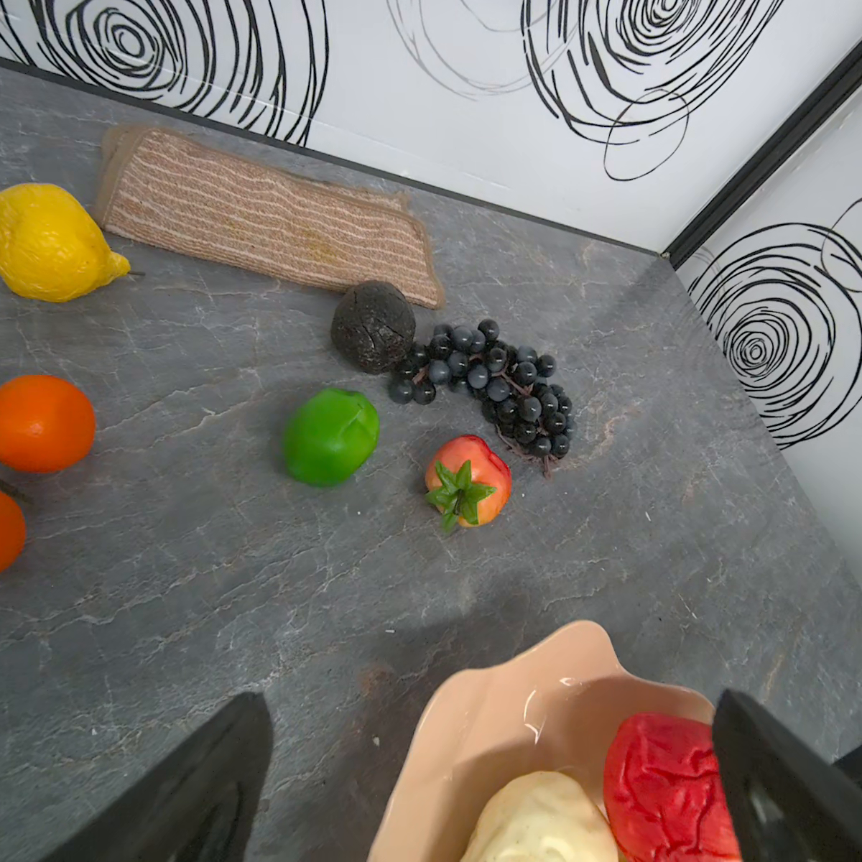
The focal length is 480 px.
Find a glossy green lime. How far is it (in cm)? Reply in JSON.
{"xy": [331, 437], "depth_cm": 27.9}
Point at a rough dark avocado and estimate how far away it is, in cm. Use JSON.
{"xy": [373, 325], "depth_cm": 32.9}
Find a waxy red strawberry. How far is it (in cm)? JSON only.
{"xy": [467, 482], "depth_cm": 30.9}
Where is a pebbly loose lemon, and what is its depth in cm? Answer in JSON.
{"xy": [44, 243], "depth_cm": 24.5}
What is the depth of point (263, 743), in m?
0.091
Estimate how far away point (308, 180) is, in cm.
43.1
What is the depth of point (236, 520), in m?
0.273
